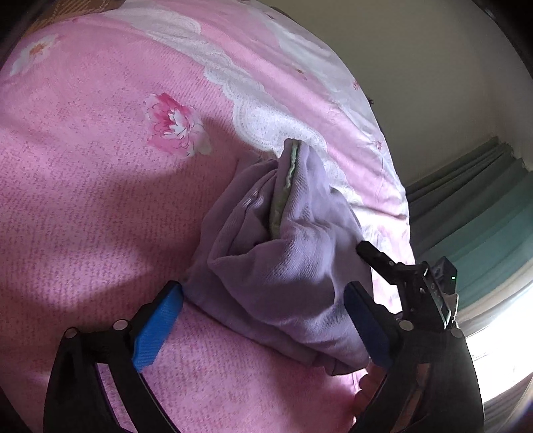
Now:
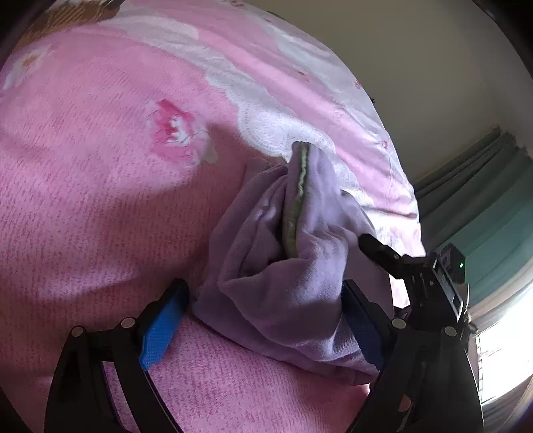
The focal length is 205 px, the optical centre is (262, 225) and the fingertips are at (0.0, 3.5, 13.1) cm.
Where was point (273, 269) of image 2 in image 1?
[258, 248]
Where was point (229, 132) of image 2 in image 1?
[223, 126]
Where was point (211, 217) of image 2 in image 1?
[203, 204]
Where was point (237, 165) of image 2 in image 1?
[229, 157]
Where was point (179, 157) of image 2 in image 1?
[175, 148]
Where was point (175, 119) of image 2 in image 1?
[173, 112]
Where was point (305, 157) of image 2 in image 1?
[295, 153]
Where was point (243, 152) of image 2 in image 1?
[236, 145]
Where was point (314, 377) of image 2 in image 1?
[293, 364]
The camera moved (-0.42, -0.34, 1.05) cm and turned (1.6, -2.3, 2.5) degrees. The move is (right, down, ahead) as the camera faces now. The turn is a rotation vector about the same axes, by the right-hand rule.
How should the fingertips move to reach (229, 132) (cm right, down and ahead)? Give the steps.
Match in image 1: (223, 126)
Lens distortion: too large to triangulate
Estimated depth ≈ 17.4 cm
Right of the camera ≈ -3.1 cm
Down from the camera ≈ -8.7 cm
Offset = (right, down, depth) - fingertips = (-3.1, -8.7, 17.4) - (0.0, 3.5, 13.1) = (-3.1, -12.2, 4.3) cm
Would the fingertips close on that exact spot? no
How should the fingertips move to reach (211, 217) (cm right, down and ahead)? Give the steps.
Match in image 1: (203, 204)
Lens distortion: small
With the camera's turn undone = (203, 204) rotated by (-1.6, 2.3, -2.5) degrees = (211, 212)
Parallax in y = 212 - 217 = -5 px, too small to triangulate
Estimated depth ≈ 12.5 cm
Right of the camera = (x - centre x) * depth / focal length = (211 - 262) * 12.5 / 205 = -3.1 cm
Down from the camera = (y - centre y) * depth / focal length = (217 - 225) * 12.5 / 205 = -0.5 cm
Offset = (right, down, depth) - fingertips = (-3.1, -0.5, 12.5) - (0.0, 3.5, 13.1) = (-3.1, -4.0, -0.6) cm
Would the fingertips close on that exact spot? no
